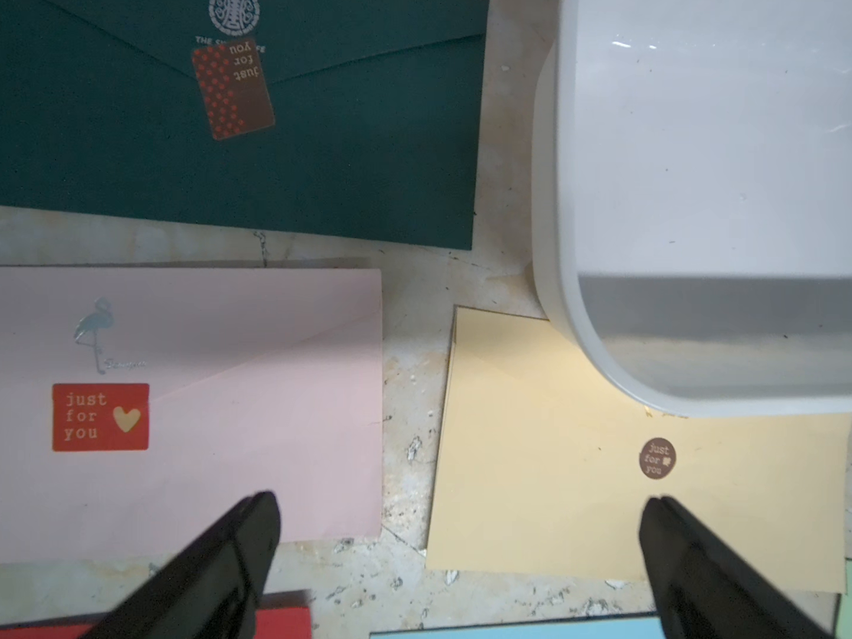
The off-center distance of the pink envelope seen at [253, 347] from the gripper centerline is 0.092 metres left.
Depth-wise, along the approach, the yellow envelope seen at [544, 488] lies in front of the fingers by 0.067 metres.
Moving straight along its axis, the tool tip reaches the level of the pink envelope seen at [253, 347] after 0.081 metres.
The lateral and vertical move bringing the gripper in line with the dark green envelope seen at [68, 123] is 0.165 metres left and 0.072 metres up.
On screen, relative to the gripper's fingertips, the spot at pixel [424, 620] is lower.
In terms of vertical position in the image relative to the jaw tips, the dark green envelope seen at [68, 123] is further up.
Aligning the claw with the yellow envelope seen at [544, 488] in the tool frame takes 0.037 metres right and 0.077 metres down.
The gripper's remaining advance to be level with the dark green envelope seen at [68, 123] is 0.113 metres.
